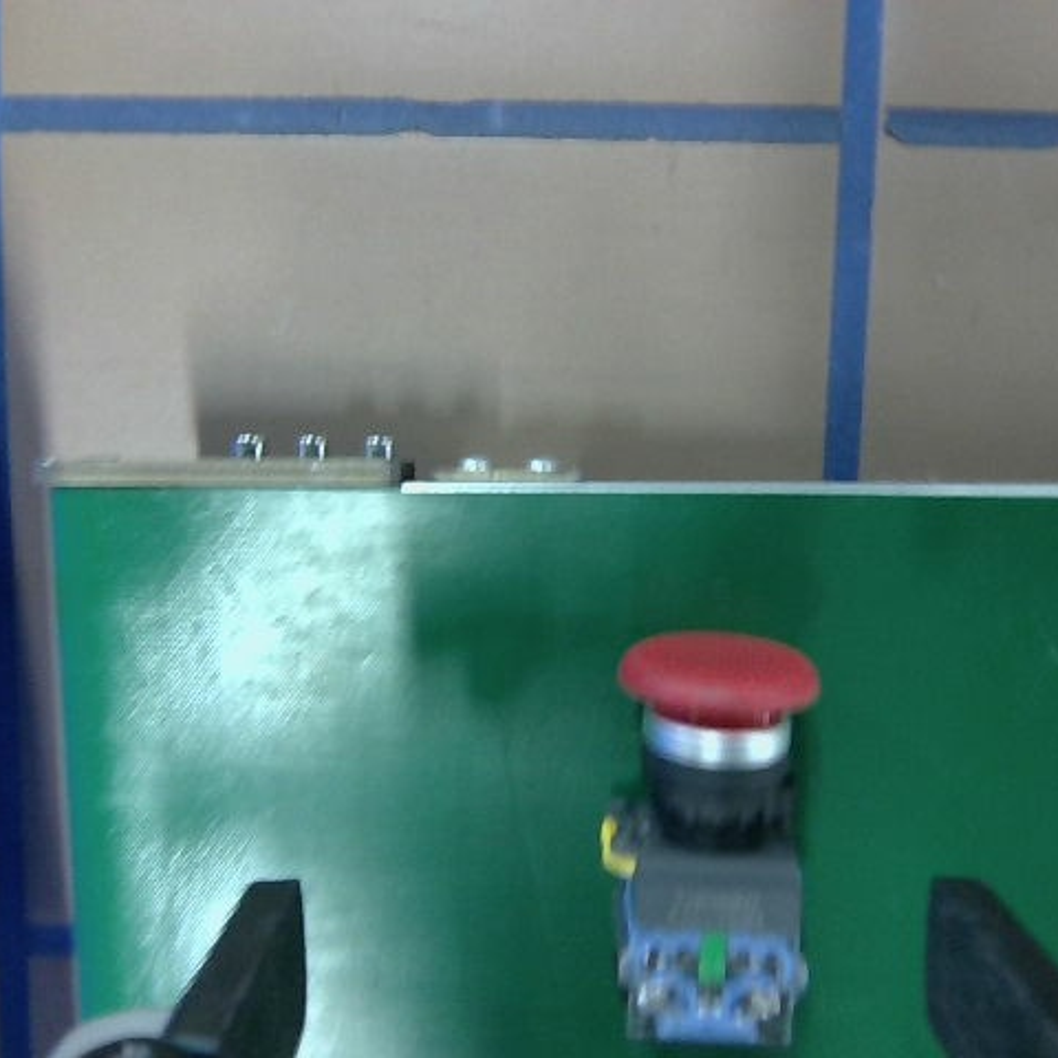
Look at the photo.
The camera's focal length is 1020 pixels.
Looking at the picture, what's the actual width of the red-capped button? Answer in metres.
around 0.021m
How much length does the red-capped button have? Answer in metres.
around 0.042m
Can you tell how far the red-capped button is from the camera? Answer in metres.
around 0.213m
